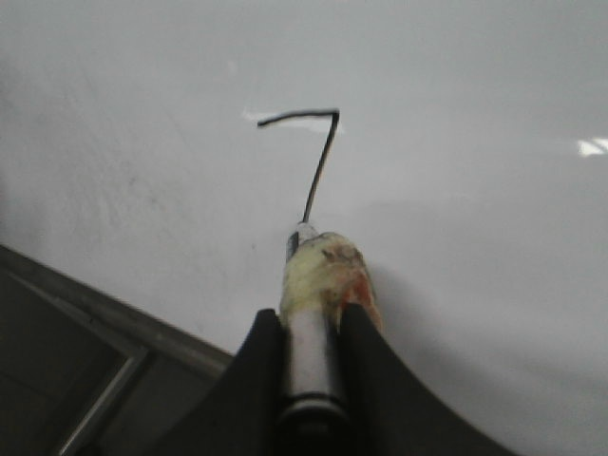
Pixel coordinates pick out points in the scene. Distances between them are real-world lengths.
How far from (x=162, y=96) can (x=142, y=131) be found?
2.7cm

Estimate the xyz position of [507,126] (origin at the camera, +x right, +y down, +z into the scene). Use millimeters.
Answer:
(66, -30, 155)

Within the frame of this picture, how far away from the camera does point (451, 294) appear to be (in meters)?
0.177

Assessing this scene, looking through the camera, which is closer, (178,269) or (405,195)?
(405,195)

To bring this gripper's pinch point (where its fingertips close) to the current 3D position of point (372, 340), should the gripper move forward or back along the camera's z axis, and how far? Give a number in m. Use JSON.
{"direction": "back", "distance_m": 0.024}

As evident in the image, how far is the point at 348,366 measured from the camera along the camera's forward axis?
0.288 ft

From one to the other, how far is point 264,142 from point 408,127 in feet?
0.227

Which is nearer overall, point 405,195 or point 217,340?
point 405,195

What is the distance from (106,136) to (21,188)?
12.2cm

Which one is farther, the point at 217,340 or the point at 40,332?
the point at 40,332

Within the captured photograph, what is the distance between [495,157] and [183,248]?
0.562ft

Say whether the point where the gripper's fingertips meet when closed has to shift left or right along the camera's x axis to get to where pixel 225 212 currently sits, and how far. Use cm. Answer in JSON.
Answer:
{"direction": "left", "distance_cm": 4.2}

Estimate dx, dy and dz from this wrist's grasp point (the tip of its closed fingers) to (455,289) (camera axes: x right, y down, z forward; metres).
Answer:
(0.055, -0.005, 0.059)

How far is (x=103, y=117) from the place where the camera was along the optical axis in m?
0.276

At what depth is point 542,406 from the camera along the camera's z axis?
16.7cm

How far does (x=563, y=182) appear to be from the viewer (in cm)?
14.9

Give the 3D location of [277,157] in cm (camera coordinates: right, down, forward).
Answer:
(-1.4, -2.8, 21.1)

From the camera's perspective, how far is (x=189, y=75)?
231 millimetres

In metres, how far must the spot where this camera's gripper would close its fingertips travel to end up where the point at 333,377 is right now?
0.031

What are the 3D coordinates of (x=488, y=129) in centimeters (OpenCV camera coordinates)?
(6.1, -3.0, 15.9)

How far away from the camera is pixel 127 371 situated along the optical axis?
4.471 feet

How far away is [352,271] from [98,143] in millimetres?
216

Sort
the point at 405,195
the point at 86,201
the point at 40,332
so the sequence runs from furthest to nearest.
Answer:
the point at 40,332
the point at 86,201
the point at 405,195

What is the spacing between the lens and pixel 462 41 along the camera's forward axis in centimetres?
15.8

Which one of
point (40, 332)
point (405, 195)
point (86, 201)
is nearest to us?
point (405, 195)

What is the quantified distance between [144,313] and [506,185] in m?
0.229

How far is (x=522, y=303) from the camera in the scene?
0.163 m
